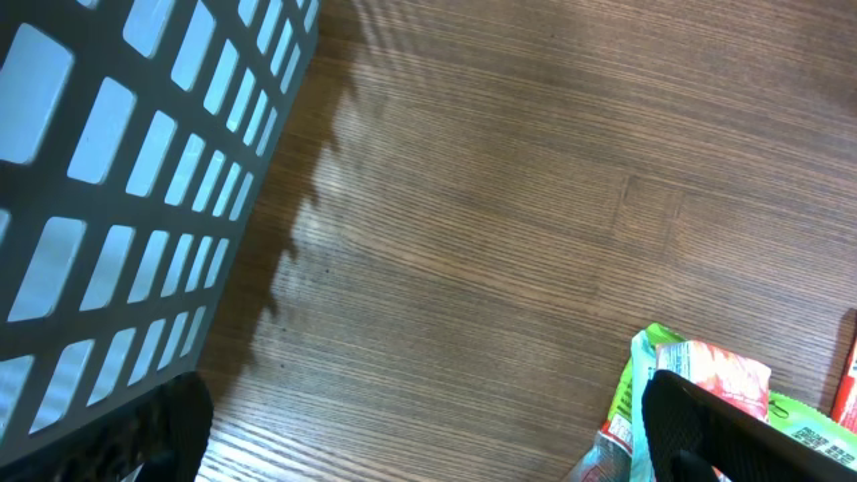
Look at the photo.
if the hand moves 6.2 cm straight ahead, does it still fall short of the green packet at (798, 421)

yes

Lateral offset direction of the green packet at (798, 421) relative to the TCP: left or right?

right

